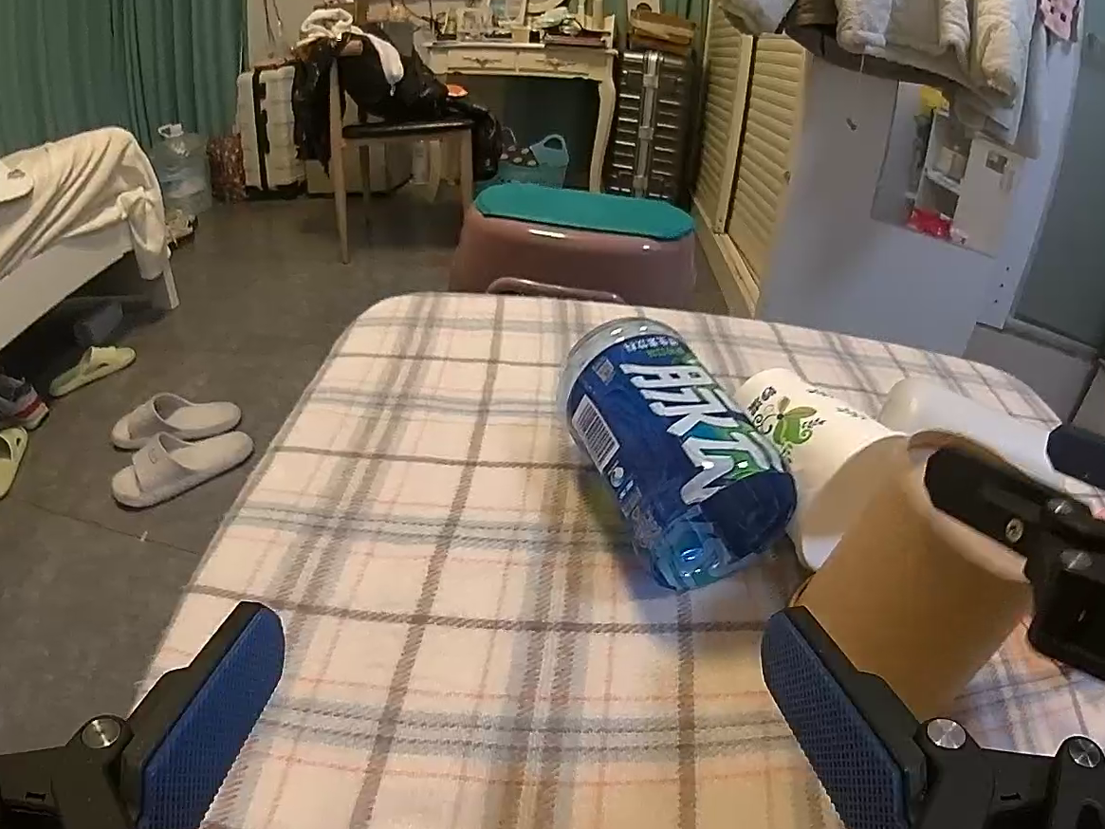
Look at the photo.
Would the right arm have the shorter reach to the white paper cup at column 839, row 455, if arms stood at the photo's left and right edges? Yes.
Would shoving the white paper cup leftward bring it closer to the middle of the picture? Yes.
